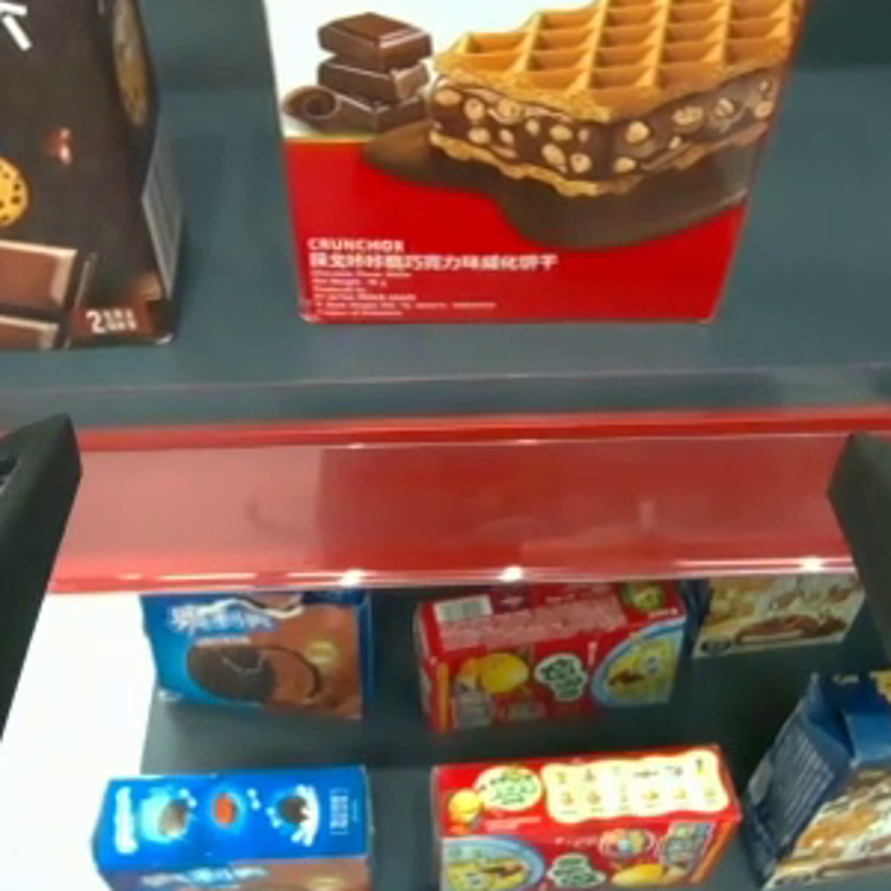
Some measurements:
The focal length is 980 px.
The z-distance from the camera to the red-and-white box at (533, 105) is 18.4 cm.
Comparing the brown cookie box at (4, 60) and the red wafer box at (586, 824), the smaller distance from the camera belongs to the brown cookie box.
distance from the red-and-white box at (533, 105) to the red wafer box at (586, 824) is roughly 36.6 cm
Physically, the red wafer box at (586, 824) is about 14.4 cm in length.
